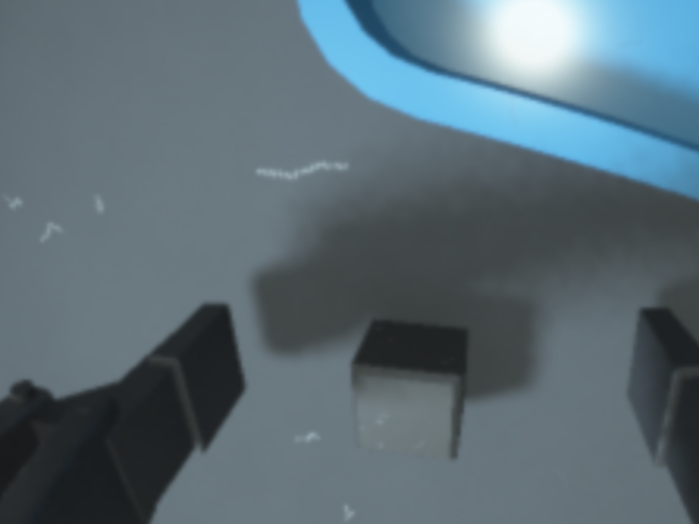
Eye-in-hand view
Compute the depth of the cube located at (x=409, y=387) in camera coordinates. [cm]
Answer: 9.2 cm.
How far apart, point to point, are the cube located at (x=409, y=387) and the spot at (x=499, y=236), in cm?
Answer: 3.2 cm.
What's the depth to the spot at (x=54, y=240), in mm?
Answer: 130 mm.
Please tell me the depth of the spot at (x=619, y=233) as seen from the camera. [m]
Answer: 0.091 m.
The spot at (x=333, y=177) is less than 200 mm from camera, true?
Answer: Yep.
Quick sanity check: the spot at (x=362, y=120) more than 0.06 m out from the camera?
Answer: Yep.
